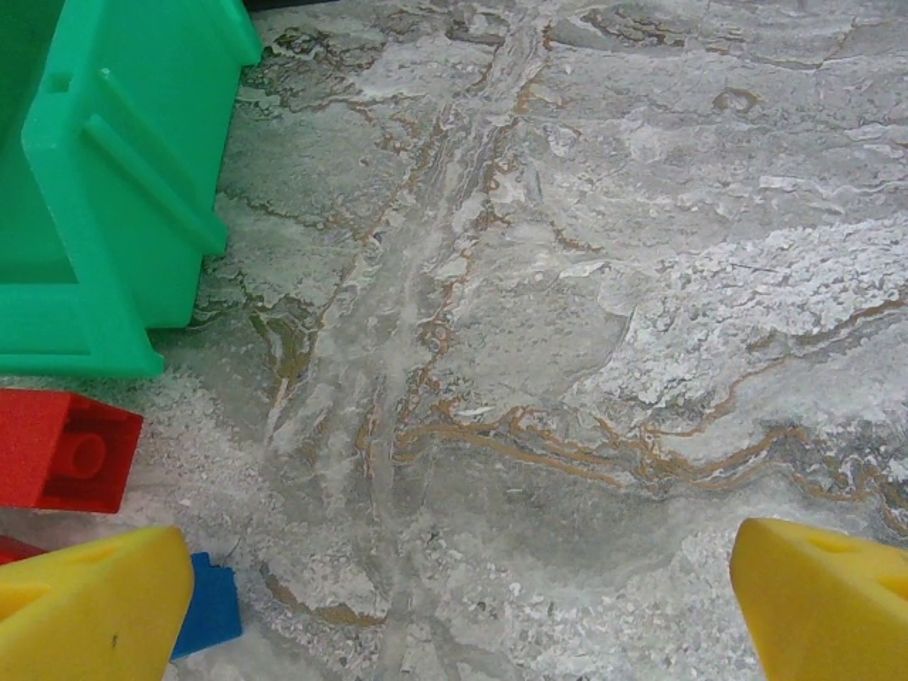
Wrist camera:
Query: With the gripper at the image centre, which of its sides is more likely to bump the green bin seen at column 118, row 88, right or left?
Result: Left.
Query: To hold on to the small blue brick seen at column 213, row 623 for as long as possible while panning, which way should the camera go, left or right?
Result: Left.
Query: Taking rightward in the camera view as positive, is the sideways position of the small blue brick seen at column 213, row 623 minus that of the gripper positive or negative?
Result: Negative.
